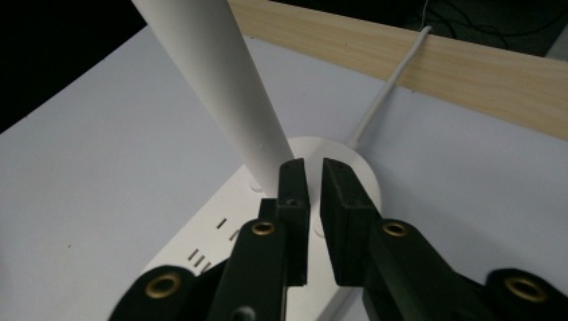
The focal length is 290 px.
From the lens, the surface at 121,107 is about 336 mm away.
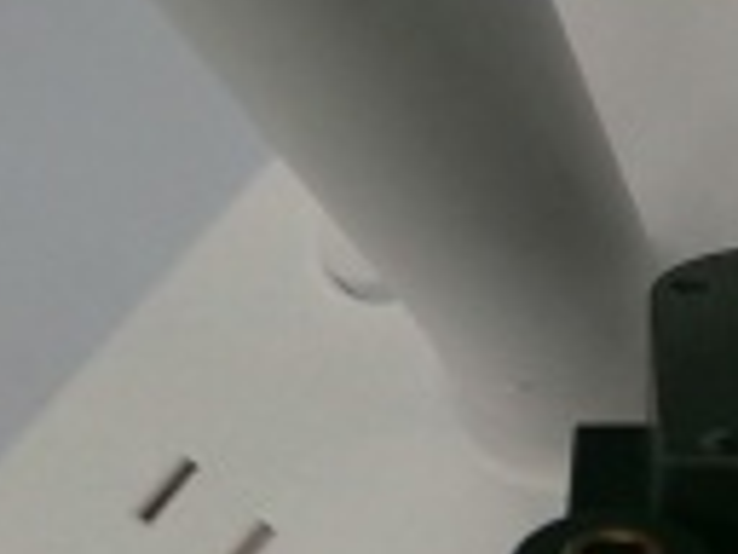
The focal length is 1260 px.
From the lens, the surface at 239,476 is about 136 mm away.
